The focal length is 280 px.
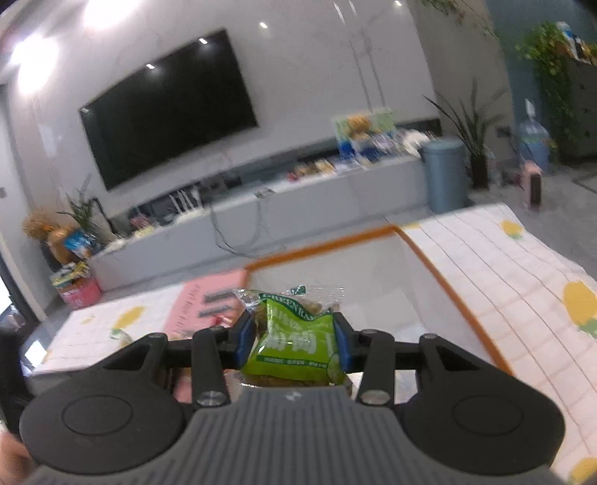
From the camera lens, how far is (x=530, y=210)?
110.6cm

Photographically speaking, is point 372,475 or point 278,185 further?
point 278,185

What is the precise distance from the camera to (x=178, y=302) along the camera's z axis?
54.9 cm

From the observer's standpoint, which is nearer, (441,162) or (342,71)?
(441,162)

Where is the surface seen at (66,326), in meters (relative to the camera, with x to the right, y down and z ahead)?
(-0.698, 0.232, 0.615)

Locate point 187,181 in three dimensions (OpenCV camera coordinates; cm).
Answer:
(-71.6, -45.8, 171.4)

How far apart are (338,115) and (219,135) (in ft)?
2.37

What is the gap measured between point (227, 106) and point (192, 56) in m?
0.41

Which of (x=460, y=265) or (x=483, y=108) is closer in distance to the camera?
(x=460, y=265)

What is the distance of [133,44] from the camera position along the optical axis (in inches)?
48.48

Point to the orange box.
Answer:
[321, 248]

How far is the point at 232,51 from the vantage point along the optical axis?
1.26m

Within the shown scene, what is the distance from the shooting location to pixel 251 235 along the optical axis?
160.5cm

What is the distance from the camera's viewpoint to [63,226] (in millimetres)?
1762

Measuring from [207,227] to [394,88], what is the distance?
1431 mm

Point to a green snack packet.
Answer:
(295, 343)

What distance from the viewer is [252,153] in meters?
1.64

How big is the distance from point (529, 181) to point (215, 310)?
61.93 inches

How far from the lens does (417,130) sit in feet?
5.14
